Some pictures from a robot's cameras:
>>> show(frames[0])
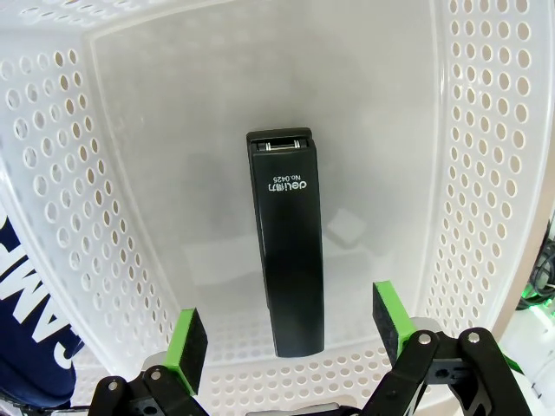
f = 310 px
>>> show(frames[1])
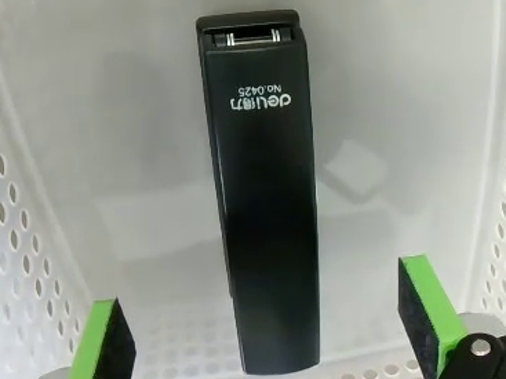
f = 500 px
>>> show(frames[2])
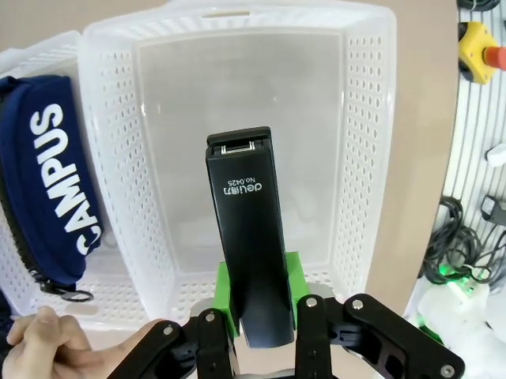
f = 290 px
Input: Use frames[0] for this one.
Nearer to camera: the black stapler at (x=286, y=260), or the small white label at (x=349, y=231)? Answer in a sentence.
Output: Checking the black stapler at (x=286, y=260) against the small white label at (x=349, y=231), the one with less depth is the black stapler.
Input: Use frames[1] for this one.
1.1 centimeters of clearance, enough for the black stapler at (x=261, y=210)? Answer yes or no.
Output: No
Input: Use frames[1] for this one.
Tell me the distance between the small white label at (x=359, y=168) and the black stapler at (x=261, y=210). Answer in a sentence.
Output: Measured point to point, the small white label at (x=359, y=168) and the black stapler at (x=261, y=210) are 6.6 centimeters apart.
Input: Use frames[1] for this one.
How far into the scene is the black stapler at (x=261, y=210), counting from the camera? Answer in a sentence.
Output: The distance from the camera to the black stapler at (x=261, y=210) is 13.9 centimeters.
